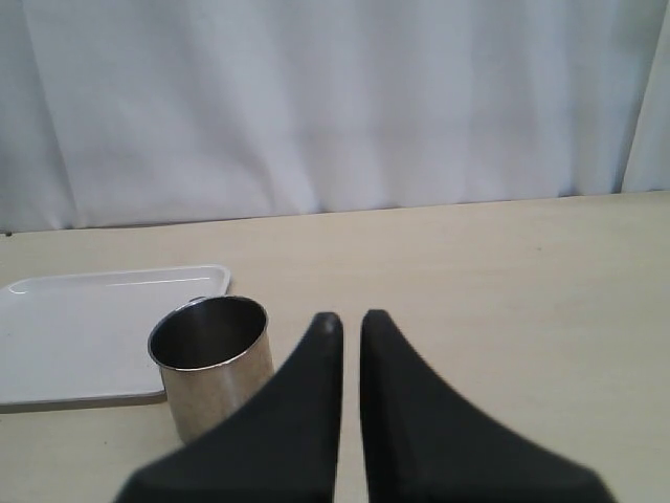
What is the distance between the camera and pixel column 155, row 55? (in mm) No need to be exact.
=> About 634 millimeters.
Checking: how far is pixel column 126, row 230 from my camera right now? (in mm) No need to be exact.
=> About 734 millimeters.
How far away from the viewer does pixel column 466, row 299 sit? (in mm) No need to be exact.
=> About 505 millimeters.
Okay, how far behind pixel column 622, row 339 does pixel column 418, row 107 sit? (in mm) No need to be exact.
=> About 217 millimeters.
